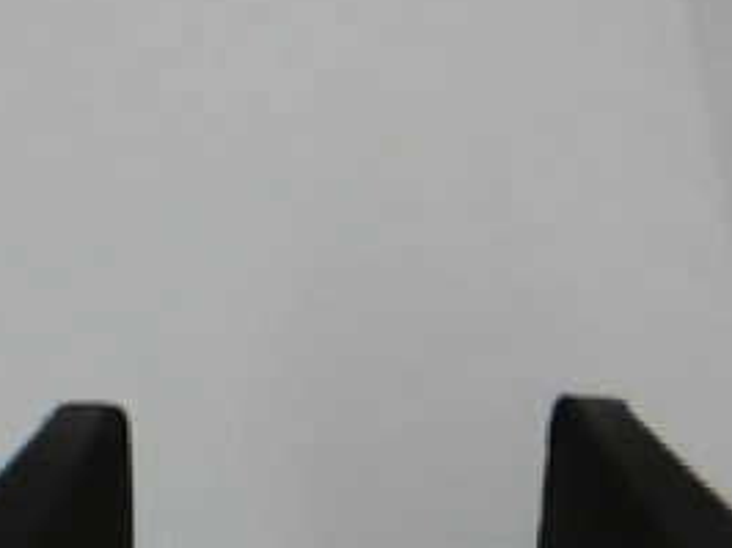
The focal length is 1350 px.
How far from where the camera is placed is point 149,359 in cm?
42.7

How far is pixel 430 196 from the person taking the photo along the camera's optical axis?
0.459 meters

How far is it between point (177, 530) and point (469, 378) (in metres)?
0.097

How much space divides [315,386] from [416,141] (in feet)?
0.333

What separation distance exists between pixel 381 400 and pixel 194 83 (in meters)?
0.148

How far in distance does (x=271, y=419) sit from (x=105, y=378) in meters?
0.054

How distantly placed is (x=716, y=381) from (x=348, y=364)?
0.364ft

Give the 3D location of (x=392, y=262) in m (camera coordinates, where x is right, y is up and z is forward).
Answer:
(0.008, 0.004, 0.444)

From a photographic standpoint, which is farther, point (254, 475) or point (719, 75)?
point (719, 75)

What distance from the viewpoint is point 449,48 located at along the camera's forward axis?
49.6 centimetres

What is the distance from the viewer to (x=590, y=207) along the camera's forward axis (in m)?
0.454

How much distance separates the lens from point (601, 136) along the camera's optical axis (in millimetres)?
471

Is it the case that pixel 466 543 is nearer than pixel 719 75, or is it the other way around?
pixel 466 543

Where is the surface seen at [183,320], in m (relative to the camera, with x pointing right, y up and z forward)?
(-0.058, -0.015, 0.434)

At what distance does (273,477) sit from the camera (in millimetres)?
403

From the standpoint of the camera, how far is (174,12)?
51.2cm

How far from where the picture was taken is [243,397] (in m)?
0.418

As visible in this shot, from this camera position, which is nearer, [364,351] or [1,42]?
[364,351]

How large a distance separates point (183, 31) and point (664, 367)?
21.7cm

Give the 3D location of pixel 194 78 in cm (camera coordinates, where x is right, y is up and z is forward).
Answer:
(-6.3, 7.2, 49.2)

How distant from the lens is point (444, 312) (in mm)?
433
